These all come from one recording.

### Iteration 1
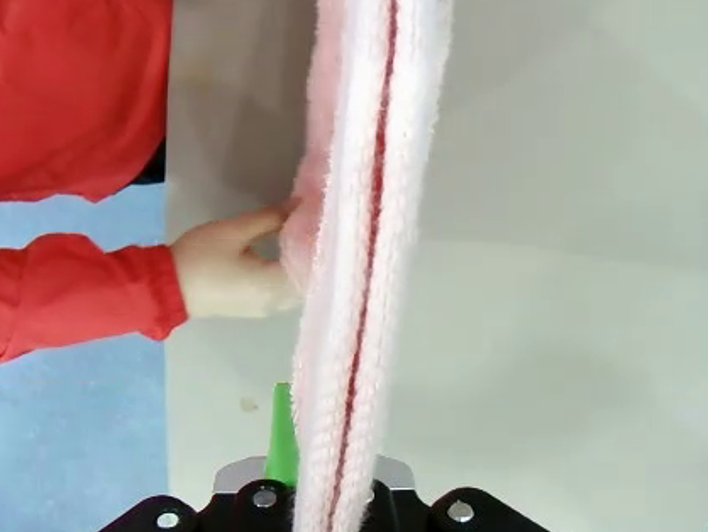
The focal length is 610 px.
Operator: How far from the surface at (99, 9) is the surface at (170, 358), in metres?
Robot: The distance separating the surface at (170, 358) and the surface at (99, 9) is roughly 0.369 meters.

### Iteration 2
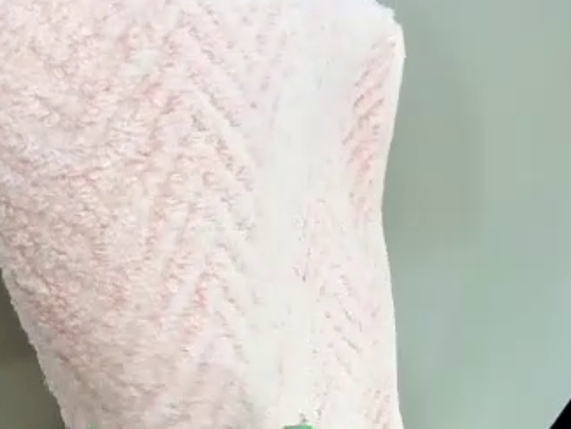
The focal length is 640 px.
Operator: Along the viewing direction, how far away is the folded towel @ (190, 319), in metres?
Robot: Measured from the camera, the folded towel @ (190, 319) is 0.139 meters away.
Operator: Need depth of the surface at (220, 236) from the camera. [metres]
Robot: The range from the camera to the surface at (220, 236) is 0.144 meters.
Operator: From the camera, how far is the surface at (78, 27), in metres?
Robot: From where the picture was taken, the surface at (78, 27) is about 0.126 meters away.
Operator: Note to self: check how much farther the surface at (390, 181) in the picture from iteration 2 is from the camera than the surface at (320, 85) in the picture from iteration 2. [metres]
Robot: The depth offset of the surface at (390, 181) in the picture from iteration 2 relative to the surface at (320, 85) in the picture from iteration 2 is 0.195 meters.
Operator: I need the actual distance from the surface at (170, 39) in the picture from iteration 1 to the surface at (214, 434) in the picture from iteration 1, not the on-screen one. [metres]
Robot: The direct distance between the surface at (170, 39) in the picture from iteration 1 and the surface at (214, 434) in the picture from iteration 1 works out to 0.419 meters.
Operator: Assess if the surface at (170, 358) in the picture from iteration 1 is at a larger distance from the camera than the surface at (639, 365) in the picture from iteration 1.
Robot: yep
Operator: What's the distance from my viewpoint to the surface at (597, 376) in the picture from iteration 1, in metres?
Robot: The camera's distance to the surface at (597, 376) in the picture from iteration 1 comes out to 0.516 meters.
